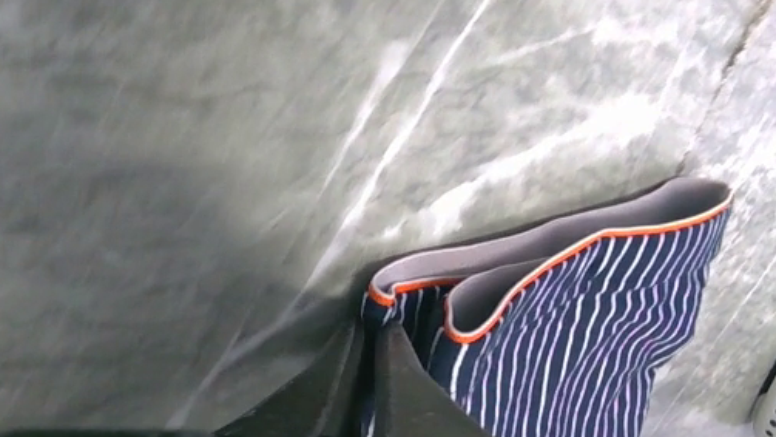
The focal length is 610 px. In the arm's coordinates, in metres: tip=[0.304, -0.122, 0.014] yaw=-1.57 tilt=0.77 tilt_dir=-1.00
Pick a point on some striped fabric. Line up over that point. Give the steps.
Striped fabric: at (545, 326)
Where the gripper would land: (360, 322)
Error right in the image ≈ 0.075 m
Error up in the image ≈ -0.031 m
Image right, in the arm's axes = (cos(yaw), sin(yaw)) = (cos(-1.57), sin(-1.57)) = (0.001, -1.000)
Image up, in the arm's axes = (-sin(yaw), cos(yaw)) = (1.000, 0.001)
Move = error right × image right + error up × image up = 0.075 × (0.001, -1.000) + (-0.031) × (1.000, 0.001) = (-0.031, -0.075) m
Target = tip + move = (0.304, -0.122) + (-0.031, -0.075) = (0.273, -0.197) m
Length of the move = √((-0.031)² + (-0.075)²) = 0.081 m
Lined up already (within 0.02 m)? 0.081 ≥ 0.02, so no
